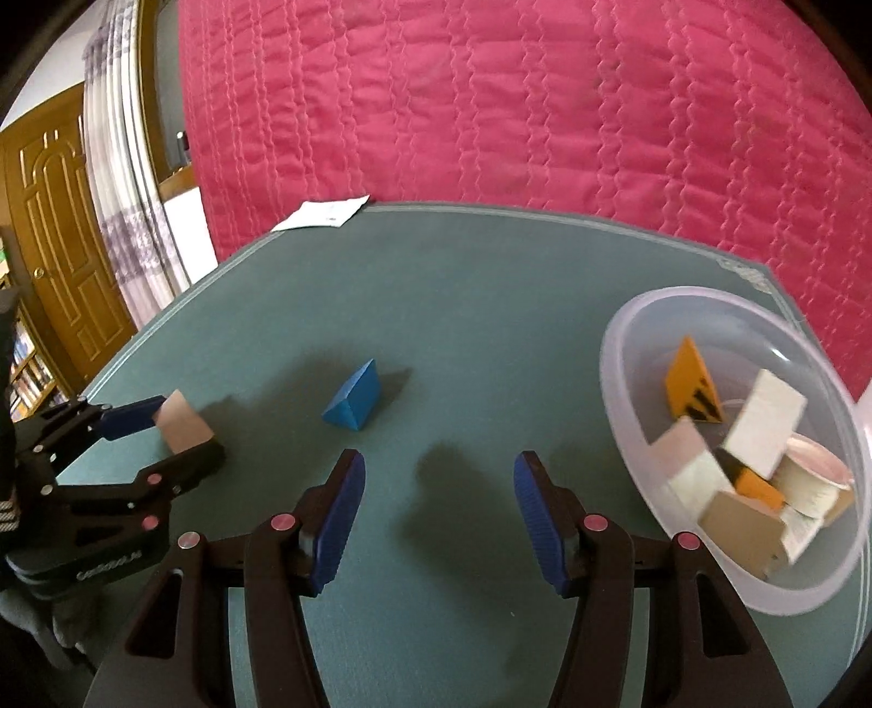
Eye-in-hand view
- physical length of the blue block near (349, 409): 36 mm
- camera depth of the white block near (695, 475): 97 mm
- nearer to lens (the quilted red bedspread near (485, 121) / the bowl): the bowl
